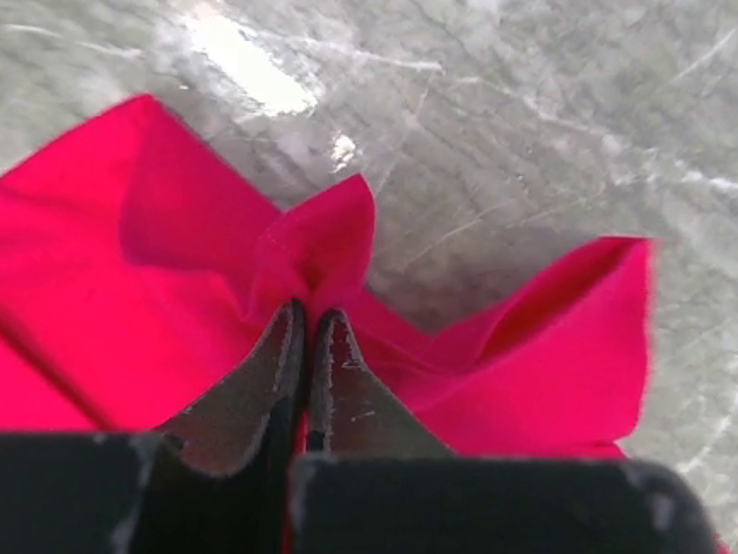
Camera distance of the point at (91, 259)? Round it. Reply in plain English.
Depth: 23 cm.
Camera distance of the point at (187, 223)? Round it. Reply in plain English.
Depth: 23 cm.
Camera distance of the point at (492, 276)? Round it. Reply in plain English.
Depth: 26 cm.
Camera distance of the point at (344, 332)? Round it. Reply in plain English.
Depth: 13 cm.
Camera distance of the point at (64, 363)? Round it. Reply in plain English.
Depth: 24 cm.
